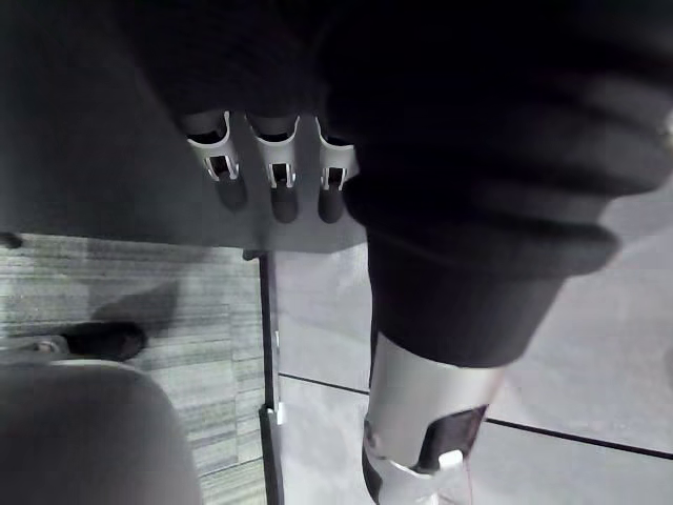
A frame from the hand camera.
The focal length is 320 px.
Query: Can you tell how far the spot at (165,99) is from the camera? A rough figure will do.
Result: 0.07 metres
Query: How far does the camera sit from the spot at (283,432)? A rough figure will do.
Result: 0.75 metres
Query: How far off is the spot at (580,300) from whoever took this picture? A rough figure will do.
Result: 0.29 metres
Query: I'm trying to tell which is farther from the camera, the spot at (257,437) or the spot at (464,406).
Result: the spot at (257,437)
